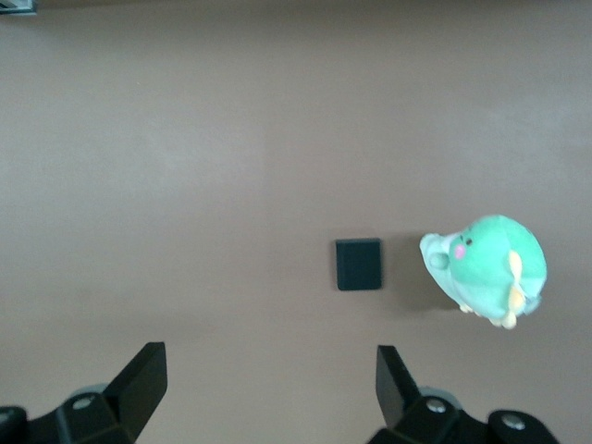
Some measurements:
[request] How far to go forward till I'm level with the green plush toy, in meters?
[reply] 0.240 metres
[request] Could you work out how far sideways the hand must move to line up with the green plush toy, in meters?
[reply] Right 0.230 metres
